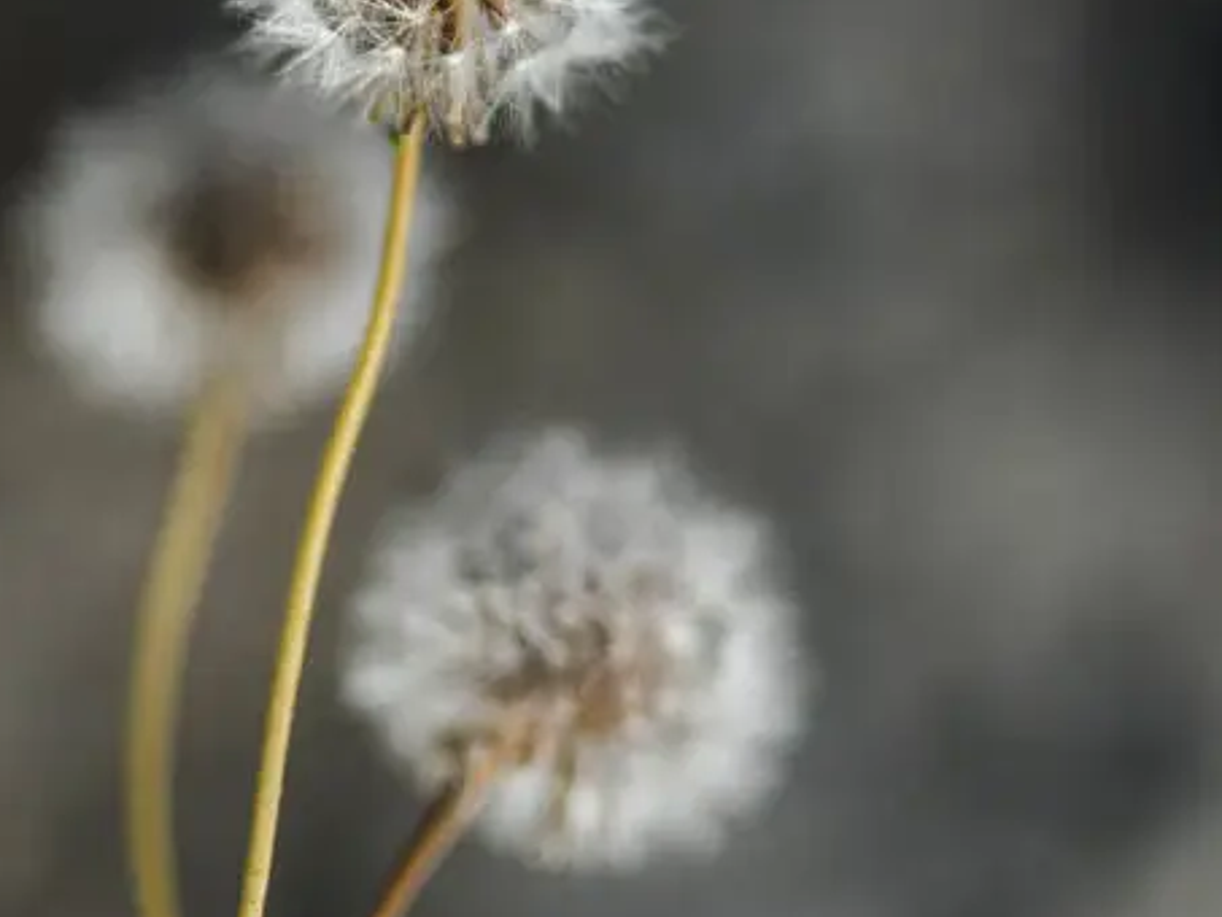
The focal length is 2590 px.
Side to side, the width of the brown seed center at 244,230 is about 0.5 inches.
From the viewpoint of this photo, the brown seed center at 244,230 is 9.9 inches away.
